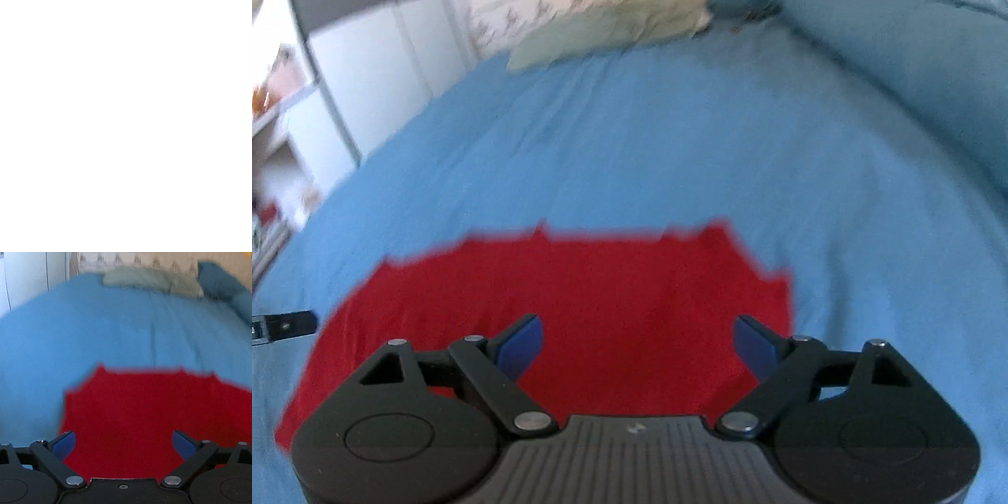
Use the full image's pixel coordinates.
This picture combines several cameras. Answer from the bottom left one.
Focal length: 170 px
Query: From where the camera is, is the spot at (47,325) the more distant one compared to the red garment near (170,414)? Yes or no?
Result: Yes
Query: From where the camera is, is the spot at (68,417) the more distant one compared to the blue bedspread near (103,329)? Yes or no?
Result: No
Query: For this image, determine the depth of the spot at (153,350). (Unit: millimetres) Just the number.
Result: 365
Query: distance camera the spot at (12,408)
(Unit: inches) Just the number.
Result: 8
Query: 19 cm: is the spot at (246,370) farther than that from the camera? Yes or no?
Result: Yes
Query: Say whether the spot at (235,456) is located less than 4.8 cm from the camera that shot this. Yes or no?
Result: No
